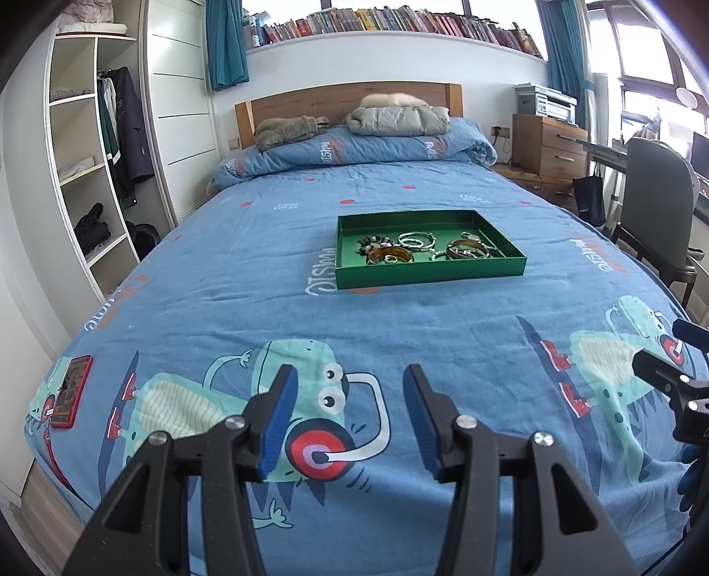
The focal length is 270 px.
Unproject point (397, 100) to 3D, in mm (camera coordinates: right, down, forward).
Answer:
(261, -1117, 1225)

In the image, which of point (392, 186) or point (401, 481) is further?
point (392, 186)

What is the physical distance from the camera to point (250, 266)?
48.4cm

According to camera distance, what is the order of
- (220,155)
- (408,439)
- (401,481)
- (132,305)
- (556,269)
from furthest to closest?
(220,155) > (132,305) > (556,269) > (408,439) > (401,481)

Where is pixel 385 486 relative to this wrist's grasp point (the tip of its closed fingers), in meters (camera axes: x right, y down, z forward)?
(0.027, 0.111, 0.043)

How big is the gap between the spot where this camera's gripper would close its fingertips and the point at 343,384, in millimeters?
150

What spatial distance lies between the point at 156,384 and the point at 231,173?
1.306m

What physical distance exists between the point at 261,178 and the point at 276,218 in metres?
0.784

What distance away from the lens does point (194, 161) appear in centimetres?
138.7

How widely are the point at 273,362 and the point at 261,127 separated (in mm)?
1521

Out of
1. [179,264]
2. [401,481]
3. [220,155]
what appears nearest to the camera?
[401,481]

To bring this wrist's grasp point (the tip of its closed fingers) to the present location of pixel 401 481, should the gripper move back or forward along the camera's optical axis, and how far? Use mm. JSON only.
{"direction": "forward", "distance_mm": 45}

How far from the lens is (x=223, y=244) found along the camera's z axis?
602 mm

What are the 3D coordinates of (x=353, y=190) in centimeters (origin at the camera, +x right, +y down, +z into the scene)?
(0.8, -35.4, 84.5)

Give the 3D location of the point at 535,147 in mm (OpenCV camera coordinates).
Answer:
(1265, -1037, 1336)

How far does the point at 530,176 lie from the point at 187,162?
7.216ft

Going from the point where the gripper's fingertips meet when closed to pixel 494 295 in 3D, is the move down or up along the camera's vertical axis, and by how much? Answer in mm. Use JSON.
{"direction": "up", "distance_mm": 39}

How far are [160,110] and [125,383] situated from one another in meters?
1.517

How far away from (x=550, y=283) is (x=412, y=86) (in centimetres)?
173.7

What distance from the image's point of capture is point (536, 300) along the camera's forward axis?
327 mm

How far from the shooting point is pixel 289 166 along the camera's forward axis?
4.226 feet

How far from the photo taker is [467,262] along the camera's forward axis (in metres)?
0.364

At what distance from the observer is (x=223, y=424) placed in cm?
7.2

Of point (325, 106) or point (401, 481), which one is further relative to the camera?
point (325, 106)

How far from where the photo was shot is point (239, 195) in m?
1.034

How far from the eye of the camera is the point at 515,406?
216 mm

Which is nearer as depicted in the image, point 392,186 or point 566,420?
point 566,420
